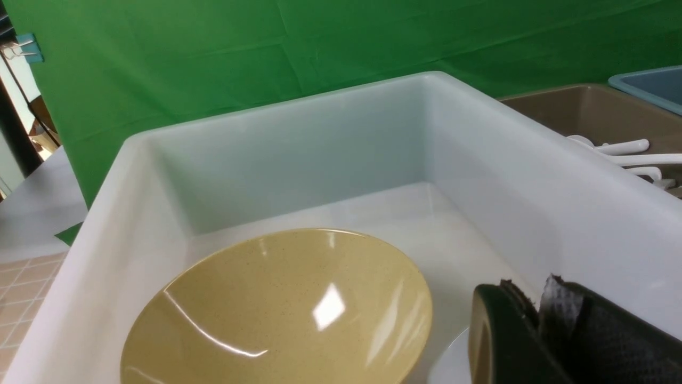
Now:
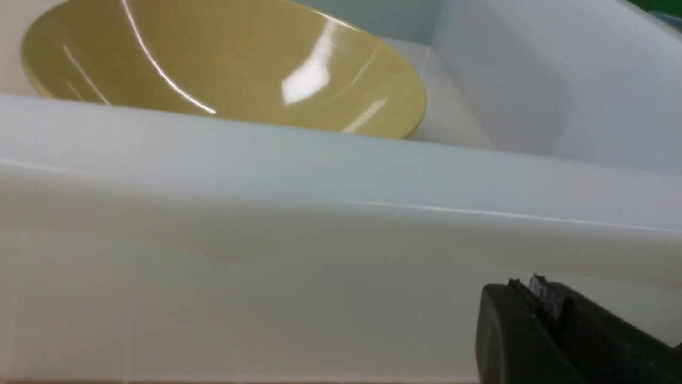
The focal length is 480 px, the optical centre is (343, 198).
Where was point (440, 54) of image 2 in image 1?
[440, 187]
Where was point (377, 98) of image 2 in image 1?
[392, 294]
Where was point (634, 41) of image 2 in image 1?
[585, 179]
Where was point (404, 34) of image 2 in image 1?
[403, 183]
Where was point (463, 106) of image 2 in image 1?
[475, 237]
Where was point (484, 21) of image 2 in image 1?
[464, 159]
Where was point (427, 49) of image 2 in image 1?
[427, 187]
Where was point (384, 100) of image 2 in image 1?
[399, 295]
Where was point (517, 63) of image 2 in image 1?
[503, 196]
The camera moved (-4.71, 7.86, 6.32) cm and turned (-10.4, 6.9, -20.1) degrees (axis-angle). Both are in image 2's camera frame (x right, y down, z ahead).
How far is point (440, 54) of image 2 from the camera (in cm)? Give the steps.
Same point in image 1: (440, 187)
Lens distortion: small
Without the rotation = (440, 187) rotated by (10.4, -6.9, 20.1) degrees = (396, 125)
Parallax in y = 125 - 54 = 71 px
Pixels from centre = 125 - 198 = -73 px
Depth = (focal length * move down - pixels from centre * move ahead) / parallax = (480 * 7.86 - (-73) * 6.32) / 71 = (3772.8 - (-461.36)) / 71 = 4234.16 / 71 = 59.6 cm
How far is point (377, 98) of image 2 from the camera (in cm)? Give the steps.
Same point in image 1: (392, 294)
Lens distortion: small
Without the rotation = (392, 294) rotated by (10.4, -6.9, 20.1) degrees = (314, 208)
Parallax in y = 208 - 98 = 110 px
Pixels from centre = 208 - 198 = 10 px
Depth = (focal length * move down - pixels from centre * move ahead) / parallax = (480 * 7.86 - 10 * 6.32) / 110 = (3772.8 - 63.2) / 110 = 3709.6 / 110 = 33.7 cm
